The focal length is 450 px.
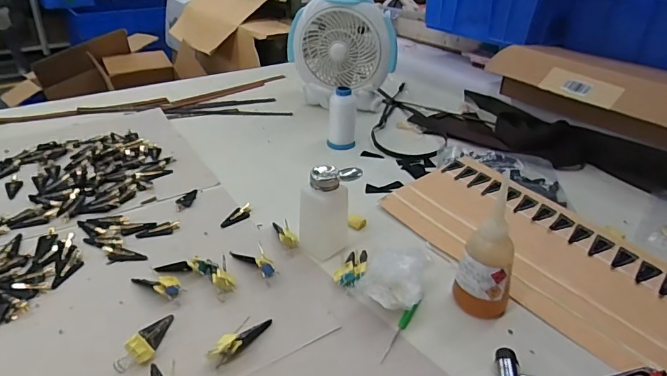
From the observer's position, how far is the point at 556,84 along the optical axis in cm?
86.9

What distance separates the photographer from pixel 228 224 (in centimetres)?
69.0

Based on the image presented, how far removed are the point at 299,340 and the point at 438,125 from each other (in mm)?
648

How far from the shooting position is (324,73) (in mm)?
1063

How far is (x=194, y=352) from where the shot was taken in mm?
488

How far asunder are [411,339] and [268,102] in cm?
77.5

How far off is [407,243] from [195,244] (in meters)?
0.31

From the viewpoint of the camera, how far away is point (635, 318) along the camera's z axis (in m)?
0.54

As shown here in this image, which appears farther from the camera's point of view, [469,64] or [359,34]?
[469,64]

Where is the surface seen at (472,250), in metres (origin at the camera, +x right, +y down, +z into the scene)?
(0.166, 0.074, 0.538)

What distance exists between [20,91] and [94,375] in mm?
1688

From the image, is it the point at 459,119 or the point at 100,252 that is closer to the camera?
the point at 100,252

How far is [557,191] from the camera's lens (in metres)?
0.80

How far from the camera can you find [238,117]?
41.13 inches

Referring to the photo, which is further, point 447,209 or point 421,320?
point 447,209

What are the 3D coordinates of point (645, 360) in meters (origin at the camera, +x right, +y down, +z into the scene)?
(0.347, 0.192, 0.508)

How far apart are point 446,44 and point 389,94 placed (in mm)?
356

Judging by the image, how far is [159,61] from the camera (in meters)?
1.78

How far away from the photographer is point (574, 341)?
52.9 centimetres

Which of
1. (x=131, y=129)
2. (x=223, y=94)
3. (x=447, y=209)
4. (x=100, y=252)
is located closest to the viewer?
(x=100, y=252)

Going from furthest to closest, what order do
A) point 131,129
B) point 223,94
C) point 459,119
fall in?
point 223,94 > point 459,119 > point 131,129

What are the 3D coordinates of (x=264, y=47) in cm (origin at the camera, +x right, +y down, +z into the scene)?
(-22.6, -46.3, 144.6)

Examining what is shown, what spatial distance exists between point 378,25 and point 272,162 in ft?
1.26
